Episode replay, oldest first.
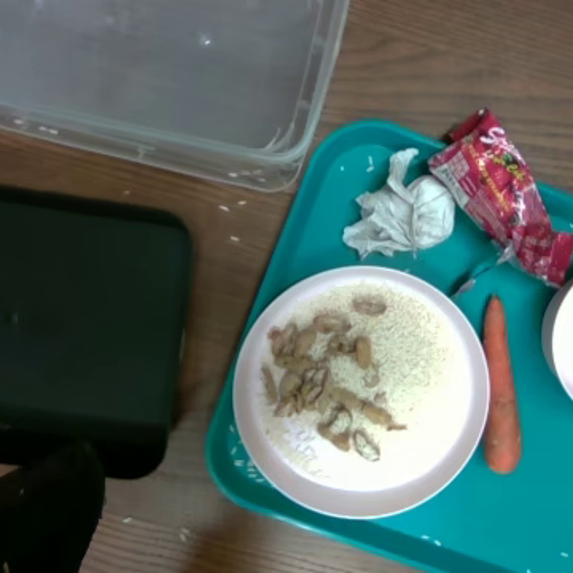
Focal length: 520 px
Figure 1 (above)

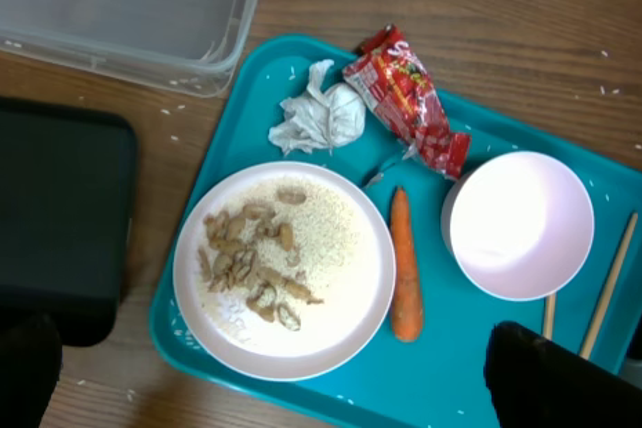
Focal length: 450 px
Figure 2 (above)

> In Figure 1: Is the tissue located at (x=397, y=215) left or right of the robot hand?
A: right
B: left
A: right
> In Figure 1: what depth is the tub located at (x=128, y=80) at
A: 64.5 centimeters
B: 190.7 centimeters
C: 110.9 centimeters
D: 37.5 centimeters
D: 37.5 centimeters
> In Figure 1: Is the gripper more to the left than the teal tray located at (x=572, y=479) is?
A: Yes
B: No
A: Yes
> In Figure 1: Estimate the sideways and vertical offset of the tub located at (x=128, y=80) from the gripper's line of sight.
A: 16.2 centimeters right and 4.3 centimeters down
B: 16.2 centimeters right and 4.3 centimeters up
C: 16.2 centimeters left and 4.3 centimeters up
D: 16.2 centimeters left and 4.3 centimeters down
C: 16.2 centimeters left and 4.3 centimeters up
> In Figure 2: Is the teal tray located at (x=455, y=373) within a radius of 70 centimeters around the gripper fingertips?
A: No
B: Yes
B: Yes
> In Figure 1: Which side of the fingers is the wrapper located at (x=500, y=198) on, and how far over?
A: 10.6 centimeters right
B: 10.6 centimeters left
A: 10.6 centimeters right
